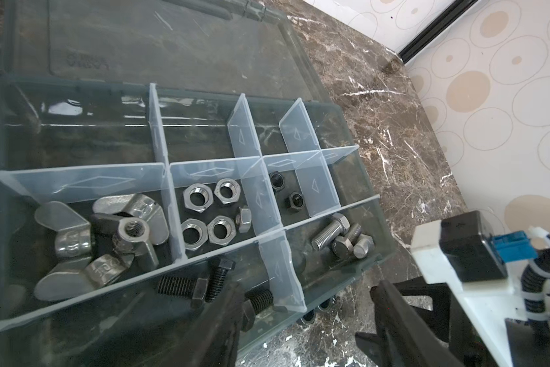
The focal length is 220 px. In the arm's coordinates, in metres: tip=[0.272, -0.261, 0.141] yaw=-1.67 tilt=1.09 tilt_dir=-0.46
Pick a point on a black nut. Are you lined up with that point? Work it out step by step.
Black nut: at (296, 199)
Where the gripper would land, going straight down: (218, 301)
Offset right in the picture ≈ 0.070 m
Offset up in the picture ≈ 0.100 m
Picture right, in the arm's axes = (cos(yaw), sin(yaw)) = (cos(-1.67), sin(-1.67)) = (-0.099, -0.995)
Picture up, in the arm's axes = (-sin(yaw), cos(yaw)) = (0.995, -0.099)
Move = offset right × picture right + offset up × picture up = 0.070 × (-0.099, -0.995) + 0.100 × (0.995, -0.099) = (0.093, -0.080) m
New position = tip + move = (0.272, -0.261) + (0.093, -0.080) = (0.365, -0.341) m
Length of the move = √(0.093² + (-0.080)²) = 0.123 m
Lined up (within 0.02 m)? 0.123 ≥ 0.02, so no
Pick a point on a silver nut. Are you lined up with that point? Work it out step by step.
Silver nut: at (197, 188)
Where the gripper would land, going straight down: (218, 301)
Offset right in the picture ≈ -0.037 m
Offset up in the picture ≈ 0.084 m
Picture right, in the arm's axes = (cos(yaw), sin(yaw)) = (cos(-1.67), sin(-1.67)) = (-0.099, -0.995)
Picture up, in the arm's axes = (-sin(yaw), cos(yaw)) = (0.995, -0.099)
Move = offset right × picture right + offset up × picture up = -0.037 × (-0.099, -0.995) + 0.084 × (0.995, -0.099) = (0.087, 0.028) m
New position = tip + move = (0.272, -0.261) + (0.087, 0.028) = (0.359, -0.233) m
Length of the move = √(0.087² + 0.028²) = 0.091 m
Lined up (within 0.02 m)? 0.091 ≥ 0.02, so no
